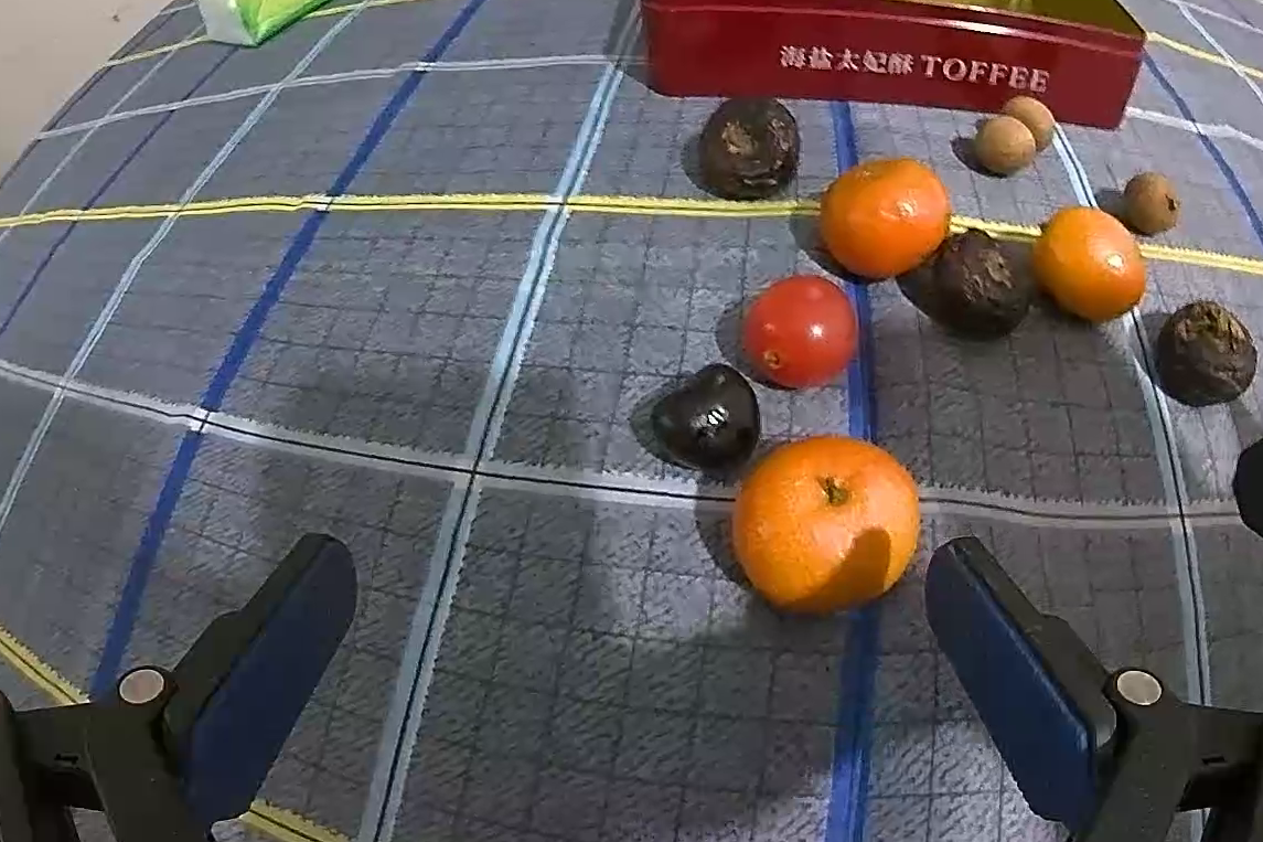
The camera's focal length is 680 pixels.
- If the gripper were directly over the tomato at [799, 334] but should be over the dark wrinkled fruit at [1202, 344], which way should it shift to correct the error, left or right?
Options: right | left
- right
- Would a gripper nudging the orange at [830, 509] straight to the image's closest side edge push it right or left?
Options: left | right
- right
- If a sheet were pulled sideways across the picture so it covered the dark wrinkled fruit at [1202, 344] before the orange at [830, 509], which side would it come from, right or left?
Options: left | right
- right
